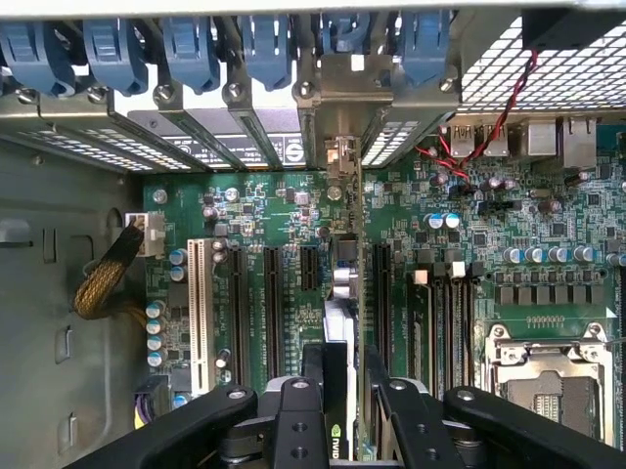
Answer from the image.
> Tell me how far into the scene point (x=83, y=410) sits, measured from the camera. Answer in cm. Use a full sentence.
Point (x=83, y=410) sits 17.4 cm from the camera.
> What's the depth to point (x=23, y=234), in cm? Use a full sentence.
The camera sees point (x=23, y=234) at a depth of 14.1 cm.
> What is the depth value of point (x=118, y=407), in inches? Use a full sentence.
Along the camera's viewing axis, point (x=118, y=407) is 7.9 in out.
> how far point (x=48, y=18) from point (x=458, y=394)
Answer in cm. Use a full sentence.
Measured in 3D, the distance from point (x=48, y=18) to point (x=458, y=394) is 13.1 cm.
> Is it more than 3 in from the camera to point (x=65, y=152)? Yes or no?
yes
